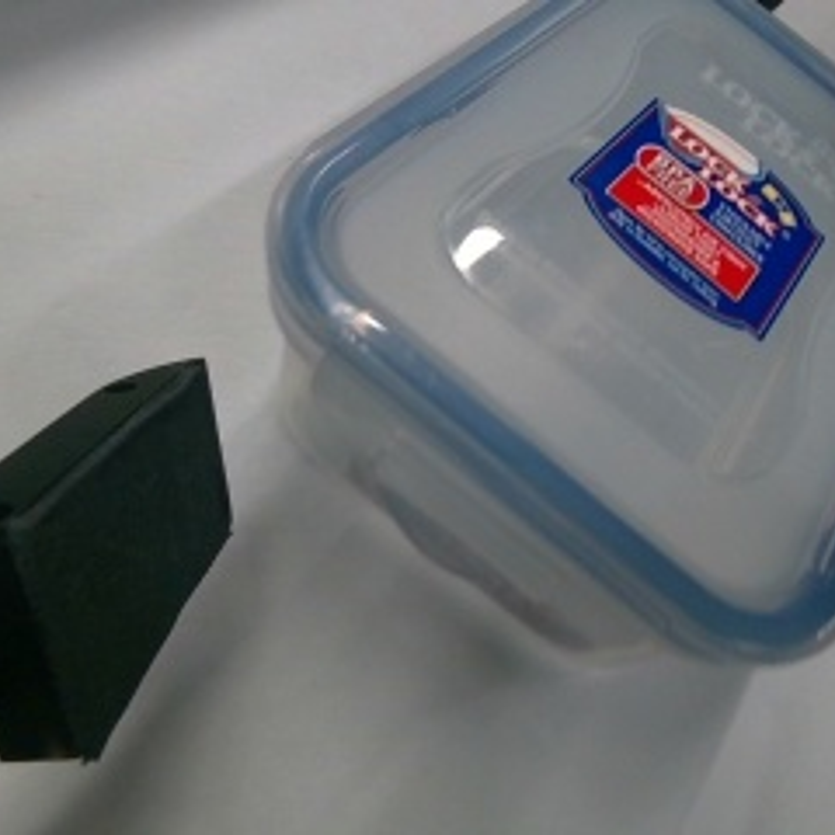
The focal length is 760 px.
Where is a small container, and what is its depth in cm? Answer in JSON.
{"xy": [617, 269], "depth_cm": 10.8}
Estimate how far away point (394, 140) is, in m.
0.104
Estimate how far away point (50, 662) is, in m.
0.065
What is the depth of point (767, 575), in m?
0.096
